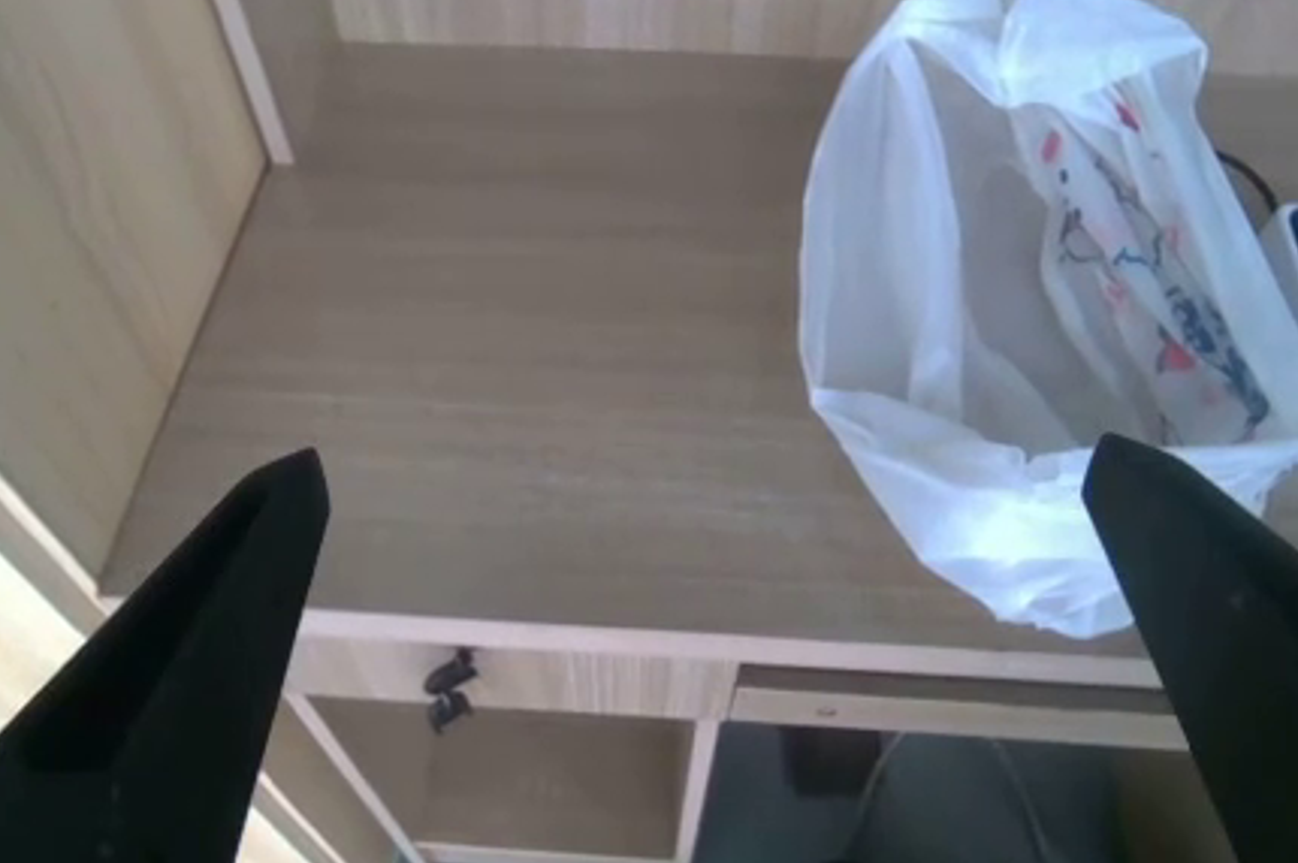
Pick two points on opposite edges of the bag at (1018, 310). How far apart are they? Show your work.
Real size ≈ 20.7 cm
Edge pixels: (809, 385), (1250, 229)
Size in the image = √((1250 - 809)² + (385 - 229)²) = 468 px
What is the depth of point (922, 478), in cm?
42.1
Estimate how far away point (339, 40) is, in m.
0.707
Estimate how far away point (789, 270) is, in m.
0.588
